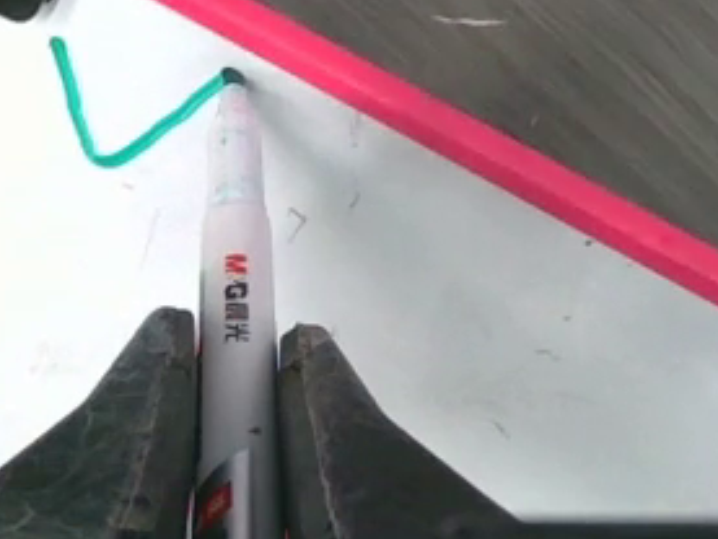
Query: whats closer to the camera pixel (558, 86) or pixel (348, 138)
Result: Pixel (348, 138)
Query: Does the camera see pixel (283, 413) from a shorter distance than pixel (535, 322)?
Result: Yes
Query: Length of the straight line joining pixel (545, 91) and pixel (620, 415) (centimetres)? Round it.
Result: 22 cm
Query: Depth estimate for pixel (615, 104), please. I need it in centimetres. Round it.
Result: 40 cm
